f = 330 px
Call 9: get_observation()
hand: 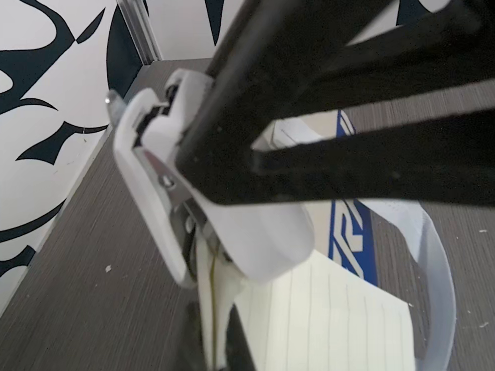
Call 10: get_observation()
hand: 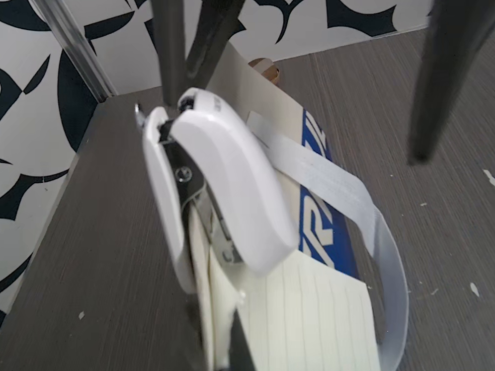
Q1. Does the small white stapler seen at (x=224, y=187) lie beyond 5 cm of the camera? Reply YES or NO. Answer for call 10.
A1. YES

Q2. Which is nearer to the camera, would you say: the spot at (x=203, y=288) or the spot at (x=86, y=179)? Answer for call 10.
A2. The spot at (x=203, y=288), I think.

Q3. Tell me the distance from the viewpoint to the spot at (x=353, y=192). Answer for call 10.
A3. About 19 cm.

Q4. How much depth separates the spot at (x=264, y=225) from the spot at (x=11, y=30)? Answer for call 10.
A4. Close to 34 cm.

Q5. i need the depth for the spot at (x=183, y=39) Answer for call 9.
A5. Around 62 cm.

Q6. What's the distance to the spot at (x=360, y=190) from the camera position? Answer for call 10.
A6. 19 cm from the camera.

